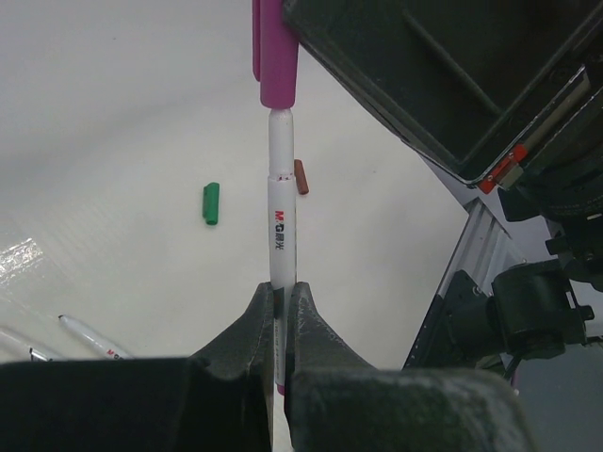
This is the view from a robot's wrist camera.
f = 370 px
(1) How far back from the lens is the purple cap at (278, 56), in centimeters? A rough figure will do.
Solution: roughly 11 centimetres
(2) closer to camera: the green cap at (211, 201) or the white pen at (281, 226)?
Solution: the white pen
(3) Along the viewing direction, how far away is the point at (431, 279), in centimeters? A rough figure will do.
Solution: roughly 49 centimetres
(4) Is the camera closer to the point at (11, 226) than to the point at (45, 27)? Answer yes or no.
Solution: yes
